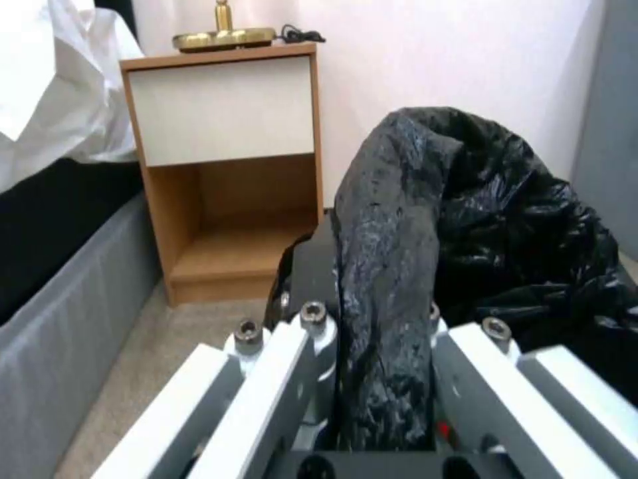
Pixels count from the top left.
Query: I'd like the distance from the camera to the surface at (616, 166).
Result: 88.7 cm
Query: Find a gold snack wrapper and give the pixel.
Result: Not visible
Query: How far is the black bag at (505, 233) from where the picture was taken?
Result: 19.2 cm
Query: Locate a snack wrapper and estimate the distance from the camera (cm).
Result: Snack wrapper not found
